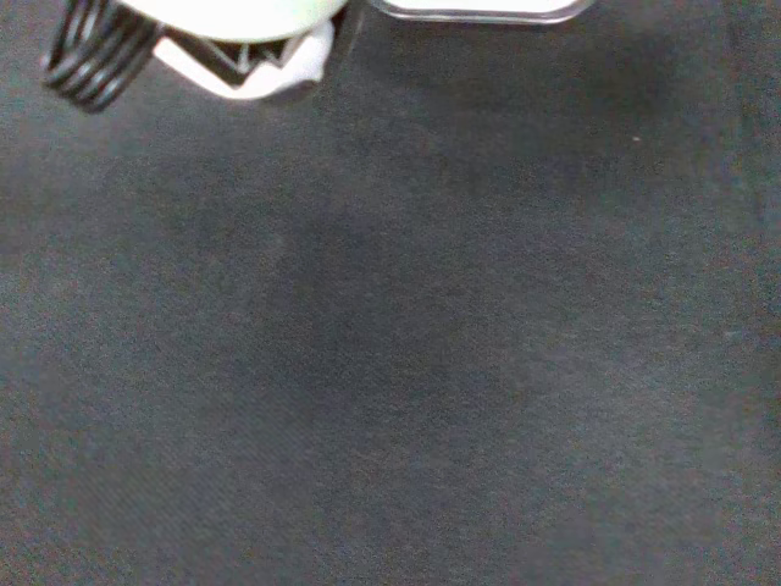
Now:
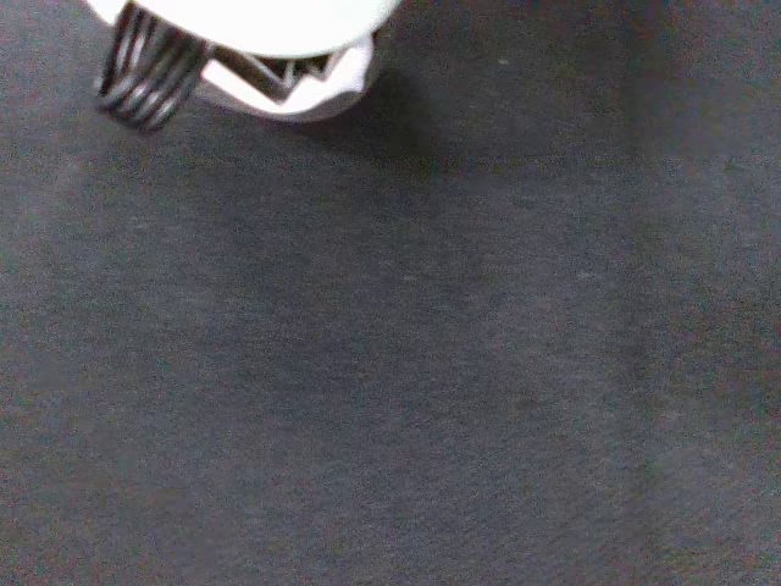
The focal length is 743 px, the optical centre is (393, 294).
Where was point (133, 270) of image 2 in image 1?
[342, 326]
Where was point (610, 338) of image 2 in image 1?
[759, 386]
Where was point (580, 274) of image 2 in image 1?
[728, 328]
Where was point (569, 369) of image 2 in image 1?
[724, 413]
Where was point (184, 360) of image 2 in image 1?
[392, 403]
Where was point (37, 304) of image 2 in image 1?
[268, 355]
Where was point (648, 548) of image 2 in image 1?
out of view
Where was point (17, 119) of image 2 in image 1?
[235, 197]
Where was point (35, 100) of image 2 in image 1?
[248, 181]
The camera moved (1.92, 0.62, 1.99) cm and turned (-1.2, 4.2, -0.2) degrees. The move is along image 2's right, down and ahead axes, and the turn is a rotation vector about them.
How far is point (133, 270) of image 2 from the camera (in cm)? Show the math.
Same point in image 1: (342, 326)
Lens distortion: small
With the camera's turn undone = (342, 326) rotated by (1.2, -4.2, 0.2) degrees = (287, 310)
Parallax in x = 287 − 133 = 154 px
Pixels from centre = 287 − 393 = -106 px
Depth = (focal length × move right − pixels from centre × move ahead) / parallax = (743 × 1.92 − (-106) × 1.99) / 154 = (1426.56 − (-210.94)) / 154 = 1637.5 / 154 = 10.6 cm
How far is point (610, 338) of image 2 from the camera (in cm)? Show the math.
Same point in image 1: (759, 386)
Lens distortion: small
With the camera's turn undone = (759, 386) rotated by (1.2, -4.2, 0.2) degrees = (693, 369)
Parallax in x = 693 − 610 = 83 px
Pixels from centre = 693 − 393 = 300 px
Depth = (focal length × move right − pixels from centre × move ahead) / parallax = (743 × 1.92 − 300 × 1.99) / 83 = (1426.56 − 597) / 83 = 829.56 / 83 = 10.0 cm
